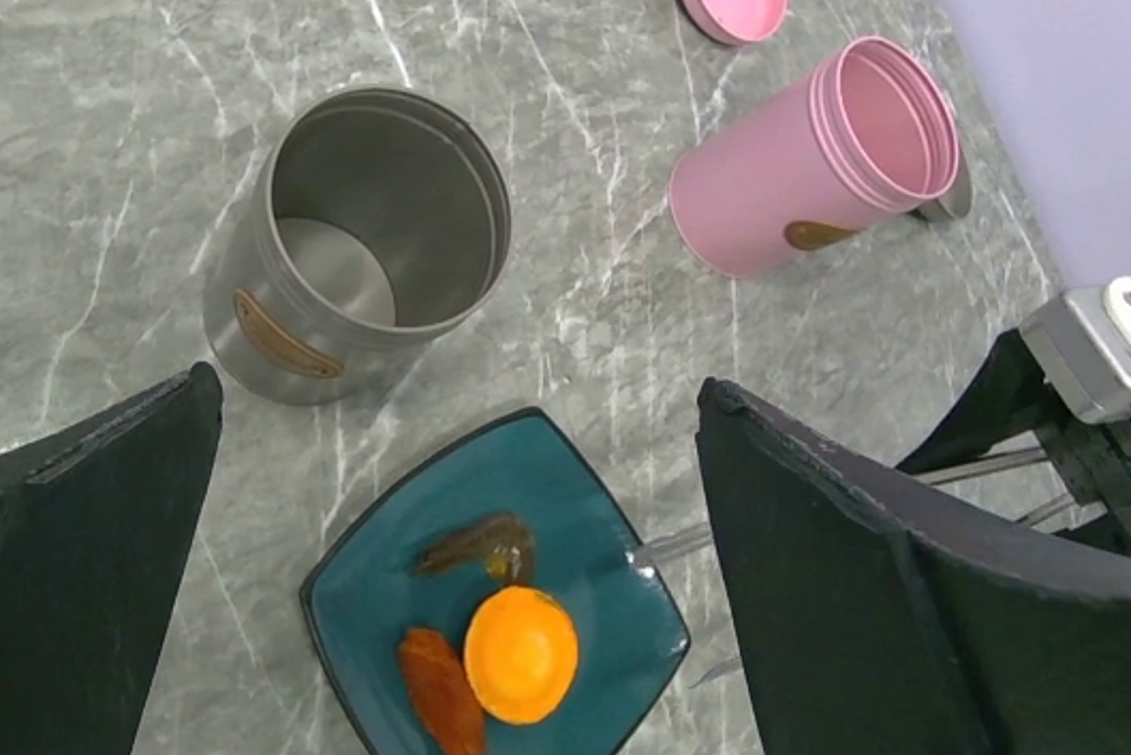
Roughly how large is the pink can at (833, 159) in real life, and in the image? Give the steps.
Physical size: about 18.3 cm
Edges: (695, 253), (936, 90)
Size in the image = sqrt((936 - 695)^2 + (253 - 90)^2) = 291 px
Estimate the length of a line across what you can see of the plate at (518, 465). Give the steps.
Physical size: about 18.8 cm
Edges: (353, 723), (638, 542)
Size in the image = sqrt((638 - 353)^2 + (723 - 542)^2) = 338 px
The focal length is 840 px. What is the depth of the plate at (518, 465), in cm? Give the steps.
Depth = focal length * physical size / size in the image = 840 * 18.8 / 338 = 46.7 cm
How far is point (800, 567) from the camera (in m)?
0.099
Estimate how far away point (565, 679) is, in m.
0.418
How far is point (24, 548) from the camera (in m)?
0.089
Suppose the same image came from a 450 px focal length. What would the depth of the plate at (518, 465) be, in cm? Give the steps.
Depth = focal length * physical size / size in the image = 450 * 18.8 / 338 = 25.0 cm
